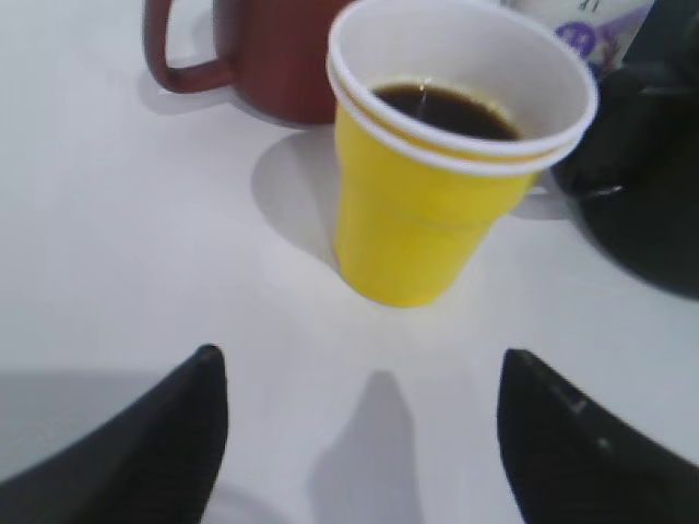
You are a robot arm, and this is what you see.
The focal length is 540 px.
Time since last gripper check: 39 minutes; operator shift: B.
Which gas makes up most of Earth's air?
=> Nitrogen makes up most of Earth's air.
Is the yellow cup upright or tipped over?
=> Upright
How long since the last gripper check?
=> The last gripper check was 39 minutes ago.
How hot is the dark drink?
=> I can't tell the drink's temperature from the photo.
Length of the straight line joining the cup located at 415,229 and the spot at 161,304?
=> 8.8 cm.
Quick check: how far is the spot at 659,500 from the spot at 205,58?
=> 26.3 cm.
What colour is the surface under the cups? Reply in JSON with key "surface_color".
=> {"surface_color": "white"}
Between the spot at 532,300 and the spot at 496,481, how far is it?
=> 7.0 cm.
